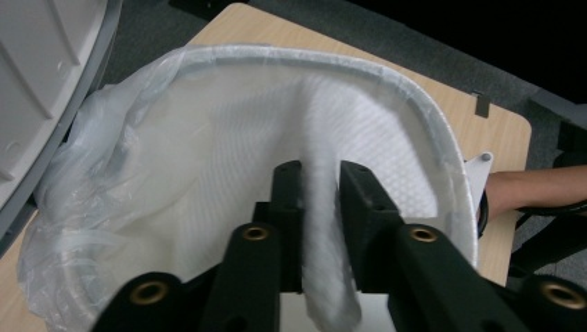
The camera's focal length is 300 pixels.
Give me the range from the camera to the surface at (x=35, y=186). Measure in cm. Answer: The surface at (x=35, y=186) sits about 12.7cm away.
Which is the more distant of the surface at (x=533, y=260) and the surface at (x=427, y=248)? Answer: The surface at (x=533, y=260), it's more distant.
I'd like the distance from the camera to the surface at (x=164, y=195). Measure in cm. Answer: I'd estimate 19.7cm.
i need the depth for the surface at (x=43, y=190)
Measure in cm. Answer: Depth: 13.5cm.
